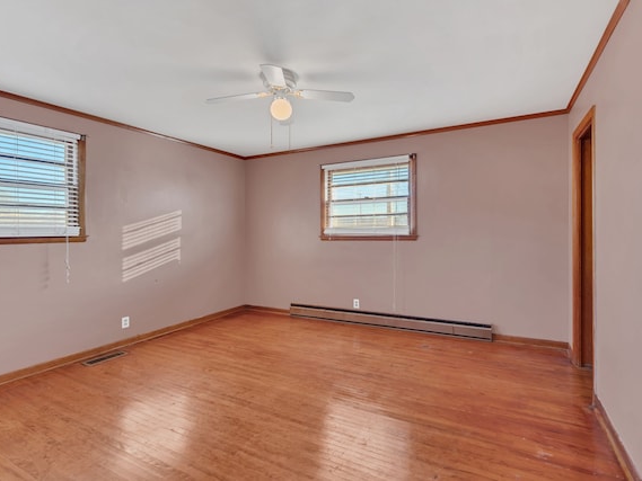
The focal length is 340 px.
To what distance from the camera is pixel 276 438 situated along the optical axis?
210 centimetres

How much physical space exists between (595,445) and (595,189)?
5.42 ft

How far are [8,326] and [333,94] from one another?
3415 millimetres

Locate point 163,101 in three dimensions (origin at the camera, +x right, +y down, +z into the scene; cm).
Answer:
(-149, -131, 327)

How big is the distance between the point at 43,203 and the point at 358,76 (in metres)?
3.14

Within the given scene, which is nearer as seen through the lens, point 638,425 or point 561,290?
point 638,425

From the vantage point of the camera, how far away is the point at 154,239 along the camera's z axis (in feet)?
14.1

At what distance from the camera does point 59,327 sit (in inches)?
134

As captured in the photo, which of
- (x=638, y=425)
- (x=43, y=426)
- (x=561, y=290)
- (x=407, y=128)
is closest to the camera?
(x=638, y=425)

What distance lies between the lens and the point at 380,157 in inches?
177

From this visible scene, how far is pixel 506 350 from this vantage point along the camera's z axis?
3517 mm

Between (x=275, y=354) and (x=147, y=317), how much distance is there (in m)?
1.77

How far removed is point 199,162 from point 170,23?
116 inches

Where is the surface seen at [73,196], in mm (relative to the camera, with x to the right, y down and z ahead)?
(-2499, -446, 3545)

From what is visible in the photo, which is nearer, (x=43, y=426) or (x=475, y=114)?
(x=43, y=426)

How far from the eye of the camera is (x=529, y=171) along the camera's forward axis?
3592 millimetres

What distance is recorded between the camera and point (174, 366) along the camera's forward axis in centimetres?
332

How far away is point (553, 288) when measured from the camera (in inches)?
138

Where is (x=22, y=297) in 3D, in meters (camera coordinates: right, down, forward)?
(-2.68, 0.52, 3.16)

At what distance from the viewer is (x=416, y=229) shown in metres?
4.25

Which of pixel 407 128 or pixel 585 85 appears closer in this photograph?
pixel 585 85

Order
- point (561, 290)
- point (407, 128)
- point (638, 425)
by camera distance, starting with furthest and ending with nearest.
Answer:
point (407, 128) > point (561, 290) > point (638, 425)

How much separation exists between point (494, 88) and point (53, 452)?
4.10 metres
